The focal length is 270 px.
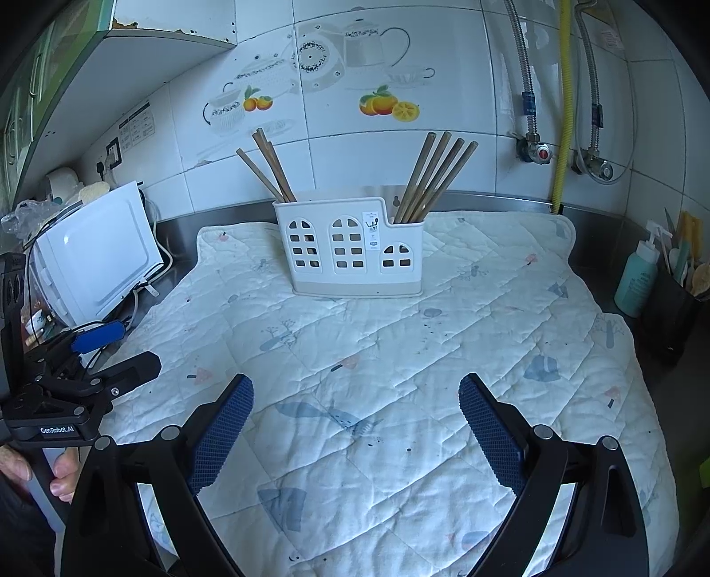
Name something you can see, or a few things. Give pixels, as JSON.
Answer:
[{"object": "teal bottle", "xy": [637, 278]}, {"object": "white appliance", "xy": [98, 258]}]

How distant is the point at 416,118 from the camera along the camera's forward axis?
37.0 centimetres

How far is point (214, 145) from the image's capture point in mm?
456

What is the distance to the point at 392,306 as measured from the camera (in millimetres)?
362

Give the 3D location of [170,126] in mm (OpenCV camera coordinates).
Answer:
(-432, -413, 432)

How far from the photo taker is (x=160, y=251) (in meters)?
0.59

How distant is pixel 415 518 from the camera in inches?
5.84

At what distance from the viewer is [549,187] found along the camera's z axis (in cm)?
37.1

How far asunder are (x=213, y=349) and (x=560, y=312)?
475 mm

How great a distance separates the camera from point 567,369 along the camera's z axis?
0.23m

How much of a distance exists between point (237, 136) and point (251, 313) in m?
0.36

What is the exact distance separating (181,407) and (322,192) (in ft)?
1.11

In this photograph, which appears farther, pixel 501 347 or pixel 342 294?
pixel 342 294

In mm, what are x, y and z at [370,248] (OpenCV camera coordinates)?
(21, -67, 342)

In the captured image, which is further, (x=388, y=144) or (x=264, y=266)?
(x=264, y=266)

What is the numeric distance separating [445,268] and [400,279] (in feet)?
0.36

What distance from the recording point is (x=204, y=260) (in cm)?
55.9

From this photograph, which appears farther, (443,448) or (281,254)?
(281,254)
